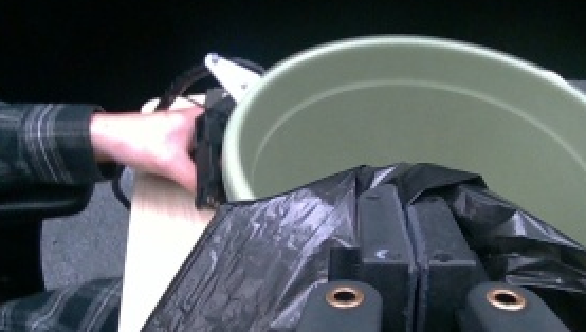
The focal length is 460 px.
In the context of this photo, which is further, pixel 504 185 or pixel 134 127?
pixel 134 127

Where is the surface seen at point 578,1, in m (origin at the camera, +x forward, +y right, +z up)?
(1.329, 0.874, 0.508)

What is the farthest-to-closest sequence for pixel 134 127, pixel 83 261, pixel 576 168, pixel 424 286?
pixel 83 261, pixel 134 127, pixel 576 168, pixel 424 286

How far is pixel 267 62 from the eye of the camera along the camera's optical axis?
134.7 cm

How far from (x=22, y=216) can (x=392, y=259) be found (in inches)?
18.63

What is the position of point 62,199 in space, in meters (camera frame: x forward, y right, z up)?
(0.472, -0.220, -0.034)

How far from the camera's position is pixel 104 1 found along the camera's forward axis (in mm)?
1191

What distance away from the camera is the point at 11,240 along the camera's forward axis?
1.683 ft

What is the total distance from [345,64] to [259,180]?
10.4 cm

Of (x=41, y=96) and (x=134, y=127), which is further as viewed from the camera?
(x=41, y=96)

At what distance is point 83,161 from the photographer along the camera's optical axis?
1.455 ft

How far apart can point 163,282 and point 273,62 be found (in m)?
1.028

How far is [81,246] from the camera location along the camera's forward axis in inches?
50.35

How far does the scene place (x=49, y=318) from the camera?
456mm

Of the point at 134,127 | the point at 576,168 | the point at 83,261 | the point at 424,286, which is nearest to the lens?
the point at 424,286

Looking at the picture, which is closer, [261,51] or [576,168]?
[576,168]

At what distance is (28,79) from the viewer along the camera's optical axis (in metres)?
1.309

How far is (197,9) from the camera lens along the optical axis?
122.7cm

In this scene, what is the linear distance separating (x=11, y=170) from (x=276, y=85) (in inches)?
11.50

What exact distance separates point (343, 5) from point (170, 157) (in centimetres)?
97.4

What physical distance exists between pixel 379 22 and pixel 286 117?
1.109 metres

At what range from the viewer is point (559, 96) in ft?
0.883

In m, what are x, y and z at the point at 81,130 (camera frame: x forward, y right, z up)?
(0.432, -0.184, 0.031)
